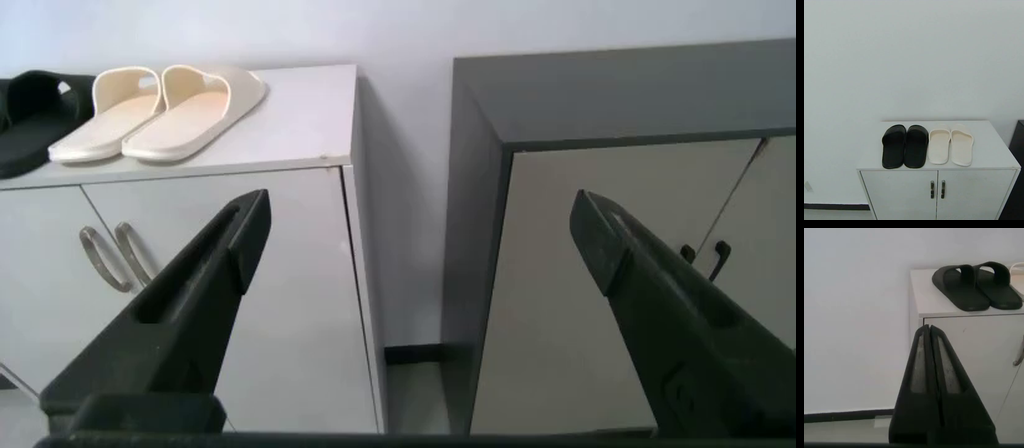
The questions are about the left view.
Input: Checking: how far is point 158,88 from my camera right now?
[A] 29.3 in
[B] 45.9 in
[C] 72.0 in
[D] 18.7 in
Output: D
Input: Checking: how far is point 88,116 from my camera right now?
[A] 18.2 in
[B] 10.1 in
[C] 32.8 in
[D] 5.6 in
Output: A
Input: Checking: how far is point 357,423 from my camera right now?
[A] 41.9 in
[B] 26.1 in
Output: B
